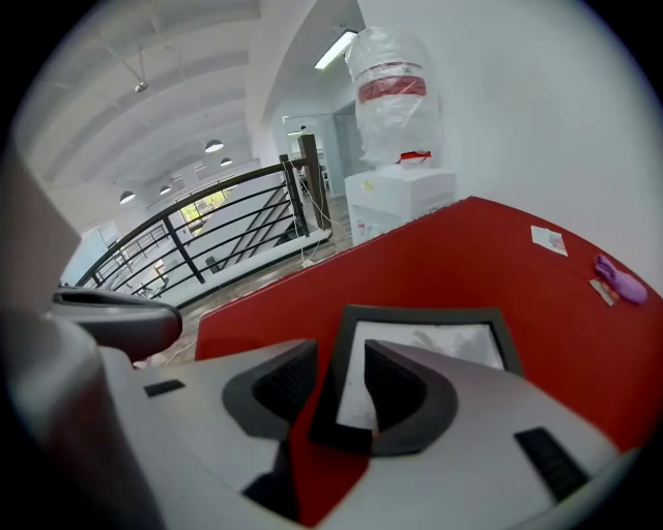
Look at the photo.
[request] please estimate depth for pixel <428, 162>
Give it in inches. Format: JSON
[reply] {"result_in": 15.3}
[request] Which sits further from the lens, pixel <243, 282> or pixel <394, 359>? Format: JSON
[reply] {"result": "pixel <243, 282>"}
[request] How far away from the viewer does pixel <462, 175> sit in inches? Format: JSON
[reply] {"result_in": 16.8}
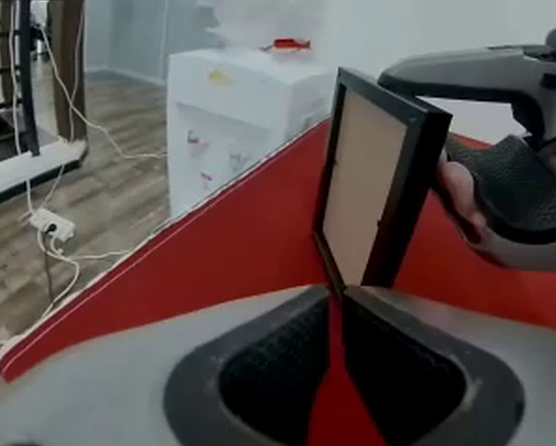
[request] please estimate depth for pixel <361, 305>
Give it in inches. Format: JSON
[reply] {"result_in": 4.0}
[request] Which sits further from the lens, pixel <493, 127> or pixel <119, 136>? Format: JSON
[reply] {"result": "pixel <119, 136>"}
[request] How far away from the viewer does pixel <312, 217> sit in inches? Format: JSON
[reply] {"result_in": 11.2}
